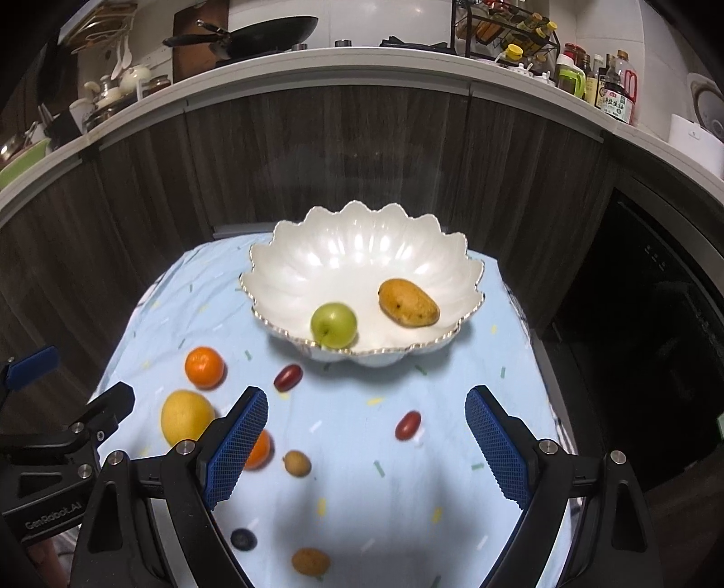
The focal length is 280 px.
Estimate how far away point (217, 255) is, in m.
0.428
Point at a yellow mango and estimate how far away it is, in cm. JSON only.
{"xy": [408, 302], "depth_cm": 30.5}
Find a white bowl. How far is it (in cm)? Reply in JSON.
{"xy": [290, 272], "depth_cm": 37.2}
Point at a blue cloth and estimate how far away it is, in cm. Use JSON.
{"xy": [362, 452], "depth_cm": 22.5}
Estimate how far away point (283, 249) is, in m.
0.369
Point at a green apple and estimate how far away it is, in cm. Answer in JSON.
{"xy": [334, 324], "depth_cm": 27.4}
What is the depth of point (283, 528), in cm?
17.0
